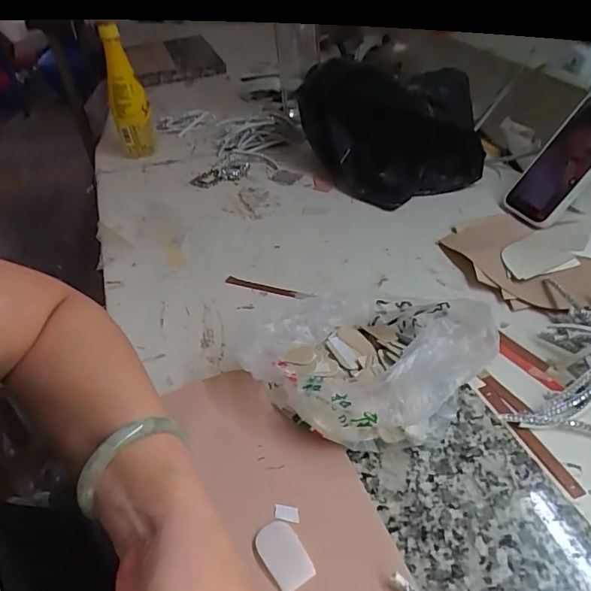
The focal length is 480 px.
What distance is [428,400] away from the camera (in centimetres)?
32.9

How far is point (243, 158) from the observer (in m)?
0.84

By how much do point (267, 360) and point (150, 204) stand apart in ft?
1.51

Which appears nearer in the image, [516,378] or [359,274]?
[516,378]

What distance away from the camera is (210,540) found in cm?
23.6

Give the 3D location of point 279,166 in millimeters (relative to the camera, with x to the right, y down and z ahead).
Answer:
(-26, -211, 788)

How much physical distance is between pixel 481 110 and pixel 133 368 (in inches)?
35.17

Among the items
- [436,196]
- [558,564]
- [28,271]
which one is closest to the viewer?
[558,564]

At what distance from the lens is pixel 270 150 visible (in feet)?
2.87

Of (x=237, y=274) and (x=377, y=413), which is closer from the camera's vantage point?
(x=377, y=413)

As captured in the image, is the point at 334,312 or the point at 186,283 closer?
the point at 334,312

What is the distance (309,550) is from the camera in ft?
1.01

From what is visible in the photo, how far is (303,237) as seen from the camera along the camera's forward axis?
0.66 metres

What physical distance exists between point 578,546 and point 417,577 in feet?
0.34

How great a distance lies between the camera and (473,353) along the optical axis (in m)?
0.35

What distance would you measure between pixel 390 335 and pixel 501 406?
114 mm

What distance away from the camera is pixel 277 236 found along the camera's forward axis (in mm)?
646

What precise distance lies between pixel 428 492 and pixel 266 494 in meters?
0.11

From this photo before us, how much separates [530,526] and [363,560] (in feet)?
0.36

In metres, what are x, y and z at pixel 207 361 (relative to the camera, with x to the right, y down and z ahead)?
(-0.088, 0.066, 0.481)

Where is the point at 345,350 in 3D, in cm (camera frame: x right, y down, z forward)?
(4.3, 4.7, 41.3)

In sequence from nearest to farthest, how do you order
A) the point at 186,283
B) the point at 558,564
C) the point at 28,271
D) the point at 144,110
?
the point at 558,564 < the point at 28,271 < the point at 186,283 < the point at 144,110

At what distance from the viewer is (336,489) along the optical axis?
0.34 metres
